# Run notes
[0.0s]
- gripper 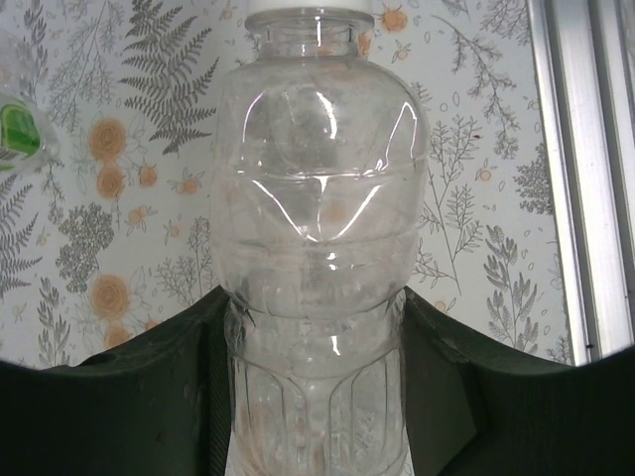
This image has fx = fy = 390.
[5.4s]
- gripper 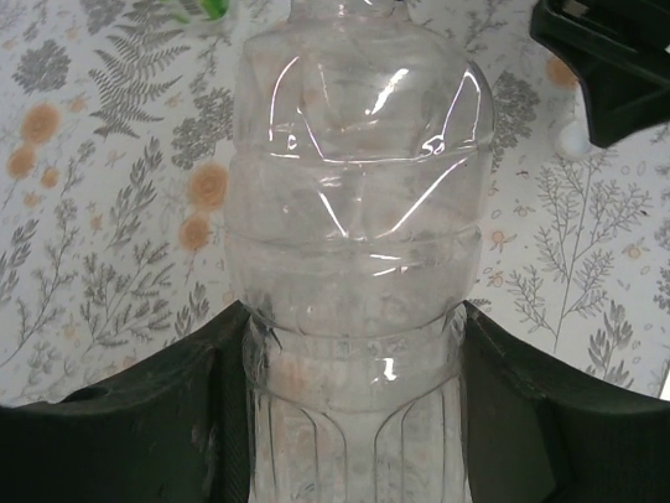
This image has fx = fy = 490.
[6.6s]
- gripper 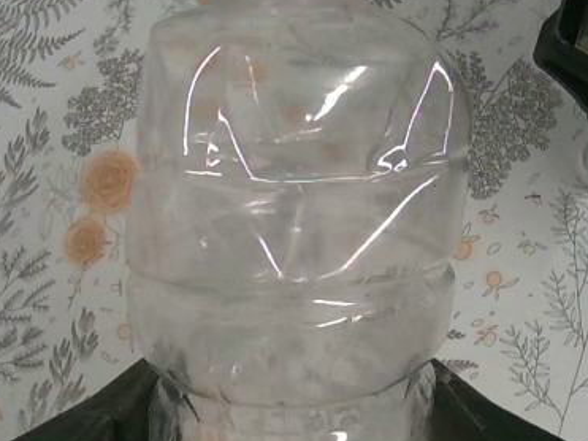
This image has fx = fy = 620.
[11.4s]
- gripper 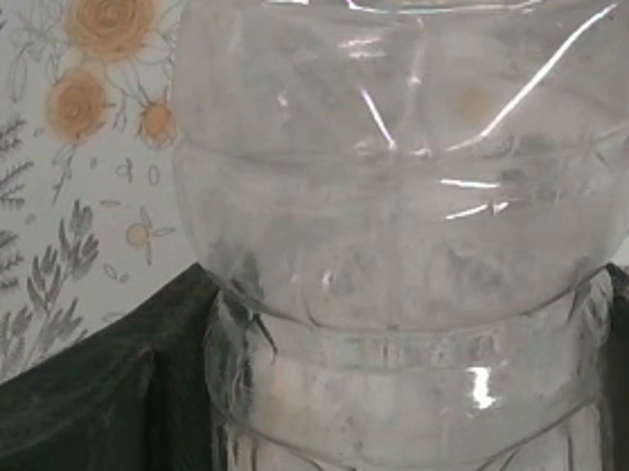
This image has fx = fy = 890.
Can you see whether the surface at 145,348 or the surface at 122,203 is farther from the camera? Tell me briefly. The surface at 122,203 is farther.
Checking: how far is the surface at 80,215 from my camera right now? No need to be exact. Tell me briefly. The depth is 387 millimetres.
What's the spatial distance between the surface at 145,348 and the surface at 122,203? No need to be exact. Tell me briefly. About 286 millimetres.
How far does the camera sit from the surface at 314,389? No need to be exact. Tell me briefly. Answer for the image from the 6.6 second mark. It's about 88 millimetres away.
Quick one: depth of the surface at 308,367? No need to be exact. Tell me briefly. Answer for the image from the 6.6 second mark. 87 millimetres or so.
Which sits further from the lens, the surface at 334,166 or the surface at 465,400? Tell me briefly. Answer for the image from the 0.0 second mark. The surface at 334,166, it's more distant.
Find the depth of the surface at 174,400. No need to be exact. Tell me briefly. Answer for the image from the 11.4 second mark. The depth is 105 millimetres.
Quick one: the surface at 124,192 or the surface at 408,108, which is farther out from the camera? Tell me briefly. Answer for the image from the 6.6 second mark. That's the surface at 124,192.
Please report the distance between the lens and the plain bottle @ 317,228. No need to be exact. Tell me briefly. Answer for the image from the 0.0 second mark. Its depth is about 88 millimetres.
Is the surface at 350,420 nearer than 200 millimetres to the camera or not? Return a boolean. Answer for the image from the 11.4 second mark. true
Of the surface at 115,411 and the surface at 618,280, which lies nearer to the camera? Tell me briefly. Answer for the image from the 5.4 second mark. It looks like the surface at 115,411 is nearer.
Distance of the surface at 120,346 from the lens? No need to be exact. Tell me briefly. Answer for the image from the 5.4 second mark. It's 417 millimetres away.
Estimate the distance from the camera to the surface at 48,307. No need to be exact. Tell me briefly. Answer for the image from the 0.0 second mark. Maybe 368 millimetres.
